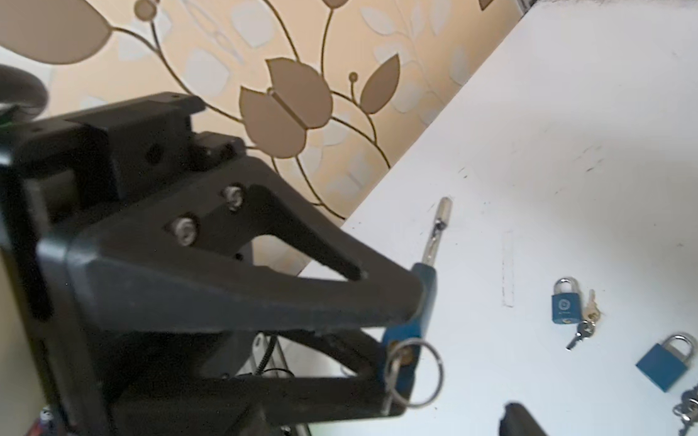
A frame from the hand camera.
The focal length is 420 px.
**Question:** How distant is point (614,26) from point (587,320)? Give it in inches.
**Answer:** 16.6 inches

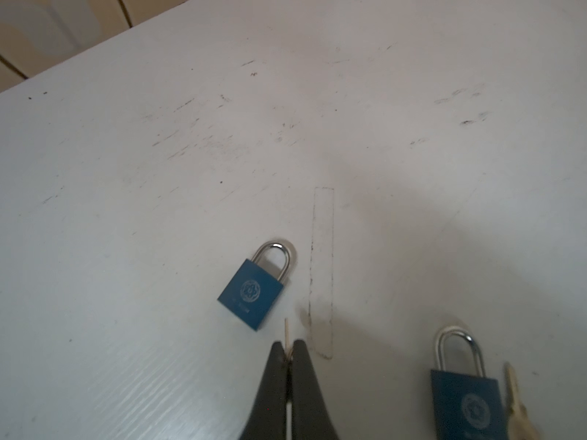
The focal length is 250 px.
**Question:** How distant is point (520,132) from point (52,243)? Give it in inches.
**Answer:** 12.4 inches

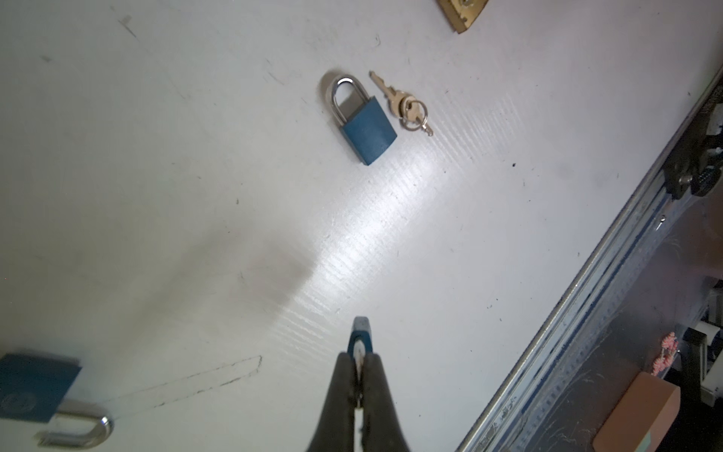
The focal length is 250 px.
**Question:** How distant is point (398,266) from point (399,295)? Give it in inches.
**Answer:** 0.9 inches

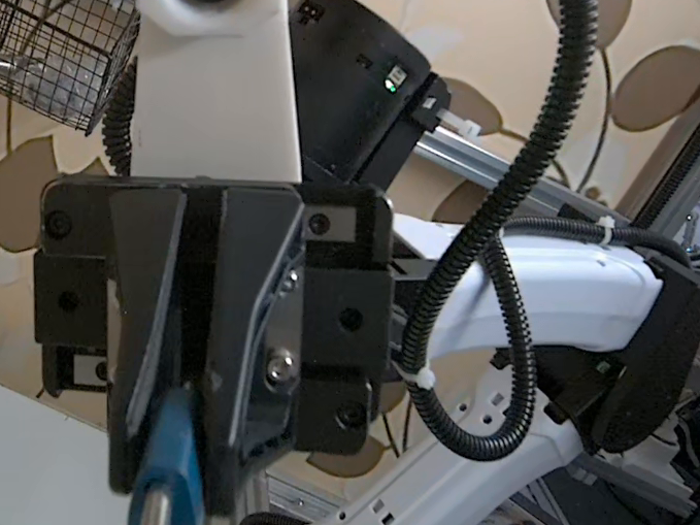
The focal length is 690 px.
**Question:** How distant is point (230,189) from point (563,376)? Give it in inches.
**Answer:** 15.0 inches

